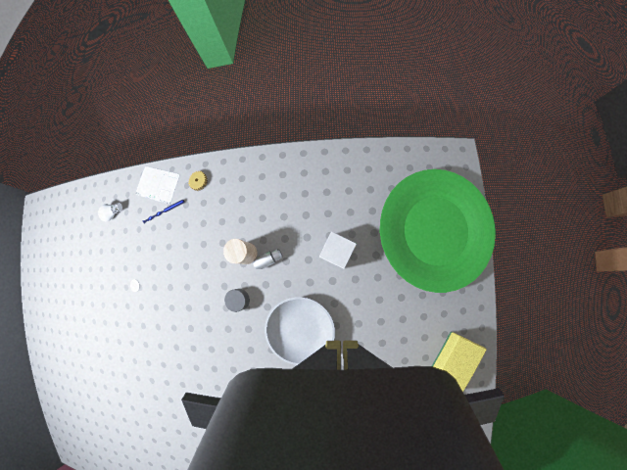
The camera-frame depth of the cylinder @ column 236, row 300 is 41.7 centimetres.
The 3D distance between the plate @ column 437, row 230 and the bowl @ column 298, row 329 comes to 26.2 centimetres.
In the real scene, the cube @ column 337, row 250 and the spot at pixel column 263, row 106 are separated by 116.1 centimetres, point to point.
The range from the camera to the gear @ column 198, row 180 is 45.7 centimetres.
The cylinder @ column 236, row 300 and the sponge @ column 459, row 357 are 34.2 centimetres apart.
